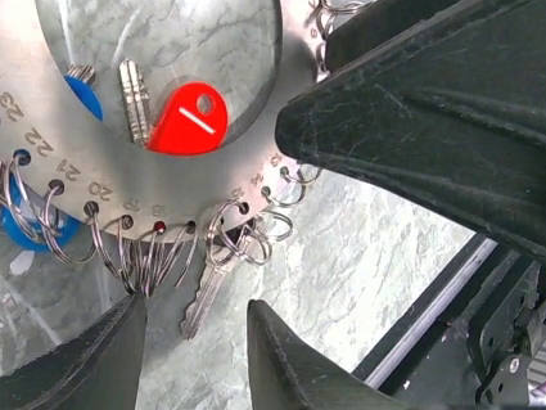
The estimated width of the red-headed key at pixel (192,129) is 0.022 m.
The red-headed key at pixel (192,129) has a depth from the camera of 0.158 m.
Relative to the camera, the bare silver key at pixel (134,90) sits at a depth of 0.153 m.
